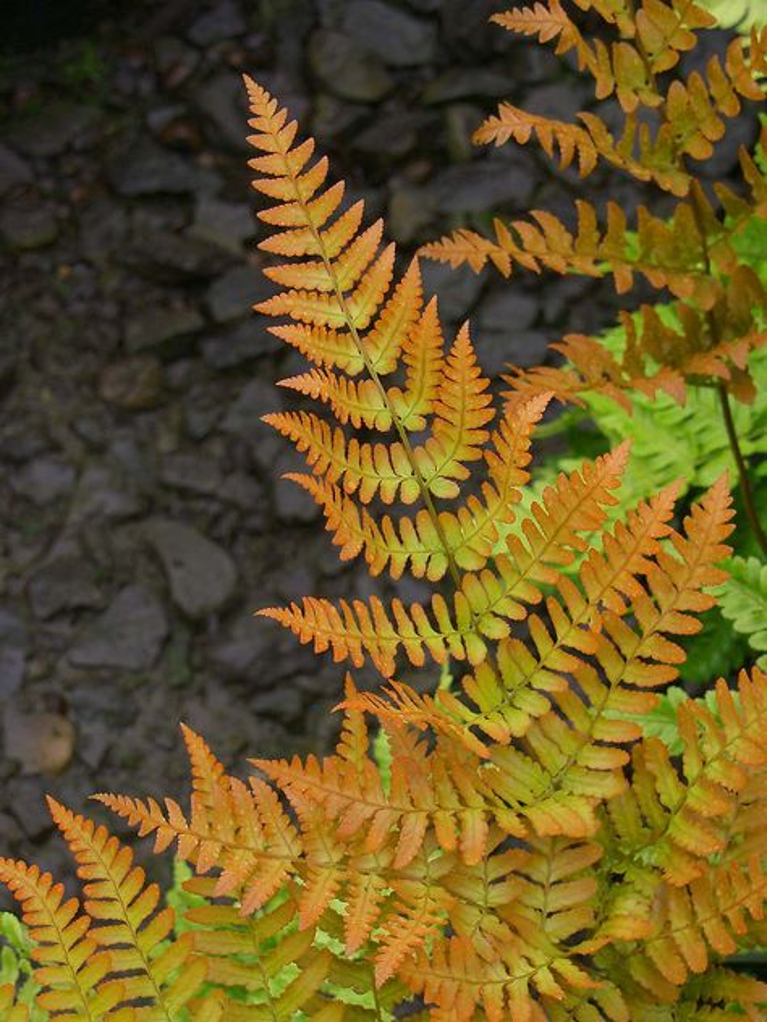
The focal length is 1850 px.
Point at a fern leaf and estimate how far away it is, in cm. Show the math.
Location: (130, 917)
Edges: (52, 799), (180, 1009)
Size in pixels = sqrt((180 - 52)**2 + (1009 - 799)**2) = 246 px
True size ~ 9.5 cm
Distance from the camera = focal length * true size / size in pixels = 1850 * 9.5 / 246 = 71.4 cm
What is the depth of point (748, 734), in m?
0.706
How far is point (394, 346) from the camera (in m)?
0.724
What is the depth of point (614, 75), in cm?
86.9
